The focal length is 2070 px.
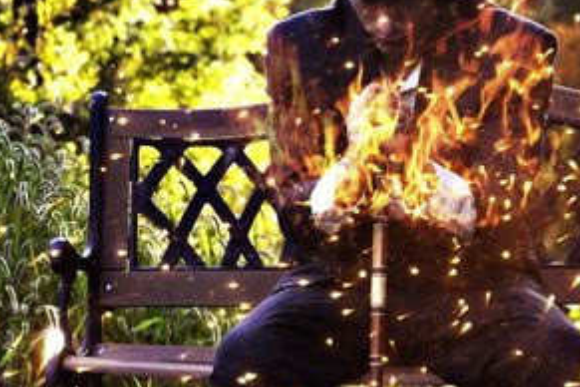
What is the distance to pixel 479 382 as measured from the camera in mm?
4756

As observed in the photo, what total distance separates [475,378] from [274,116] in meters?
0.83

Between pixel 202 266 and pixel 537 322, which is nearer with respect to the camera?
pixel 537 322

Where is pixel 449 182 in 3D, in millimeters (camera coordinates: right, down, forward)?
(355, -24, 4593)

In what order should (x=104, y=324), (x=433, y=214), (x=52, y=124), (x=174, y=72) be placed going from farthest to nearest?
(x=174, y=72)
(x=52, y=124)
(x=104, y=324)
(x=433, y=214)

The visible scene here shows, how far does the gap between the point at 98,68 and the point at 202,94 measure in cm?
74

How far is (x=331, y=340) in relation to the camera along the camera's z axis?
4829 mm

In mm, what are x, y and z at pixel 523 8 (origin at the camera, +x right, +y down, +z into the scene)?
(2061, -1631, 18218)

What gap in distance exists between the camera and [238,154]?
19.7 feet

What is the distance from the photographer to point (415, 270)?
191 inches

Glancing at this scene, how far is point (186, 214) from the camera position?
5992mm

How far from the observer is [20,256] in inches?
322

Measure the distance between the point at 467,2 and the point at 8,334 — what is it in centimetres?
328

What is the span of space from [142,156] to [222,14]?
3397mm

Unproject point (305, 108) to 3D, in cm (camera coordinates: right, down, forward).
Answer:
(4, -20, 500)

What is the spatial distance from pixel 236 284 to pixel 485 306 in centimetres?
117

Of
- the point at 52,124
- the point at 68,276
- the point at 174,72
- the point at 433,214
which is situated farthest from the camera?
the point at 174,72

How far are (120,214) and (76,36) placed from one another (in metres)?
7.06

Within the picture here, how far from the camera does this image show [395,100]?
4.77m

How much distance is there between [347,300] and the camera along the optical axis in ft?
15.8

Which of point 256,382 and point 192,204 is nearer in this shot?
point 256,382

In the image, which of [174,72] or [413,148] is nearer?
[413,148]

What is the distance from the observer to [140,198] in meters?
5.90
